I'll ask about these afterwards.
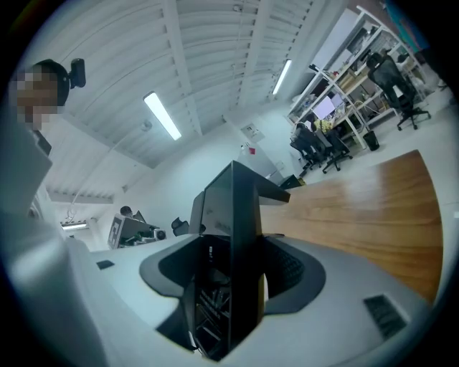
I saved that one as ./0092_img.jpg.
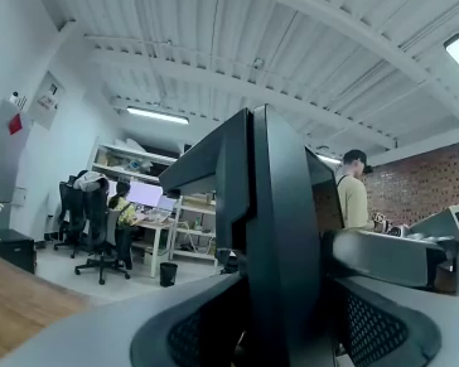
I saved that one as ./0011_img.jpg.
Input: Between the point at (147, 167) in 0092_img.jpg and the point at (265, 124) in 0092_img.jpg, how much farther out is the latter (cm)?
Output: 57 centimetres behind.
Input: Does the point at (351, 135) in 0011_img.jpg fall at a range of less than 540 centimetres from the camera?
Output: yes
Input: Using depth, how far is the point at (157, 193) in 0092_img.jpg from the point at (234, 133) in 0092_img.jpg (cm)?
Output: Best guess: 267 centimetres.
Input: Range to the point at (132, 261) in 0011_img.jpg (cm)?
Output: 292 centimetres.
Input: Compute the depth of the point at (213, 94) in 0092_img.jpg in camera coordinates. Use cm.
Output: About 202 centimetres from the camera.
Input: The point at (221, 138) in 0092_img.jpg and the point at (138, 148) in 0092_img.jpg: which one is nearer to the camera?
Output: It's the point at (138, 148) in 0092_img.jpg.
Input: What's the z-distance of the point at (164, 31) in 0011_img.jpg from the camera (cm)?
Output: 191 centimetres or so.
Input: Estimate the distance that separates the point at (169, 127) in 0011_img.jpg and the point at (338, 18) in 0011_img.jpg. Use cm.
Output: Somewhere around 381 centimetres.
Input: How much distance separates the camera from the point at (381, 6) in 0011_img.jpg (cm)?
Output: 86 centimetres.
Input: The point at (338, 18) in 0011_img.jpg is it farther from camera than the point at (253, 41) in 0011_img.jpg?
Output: no
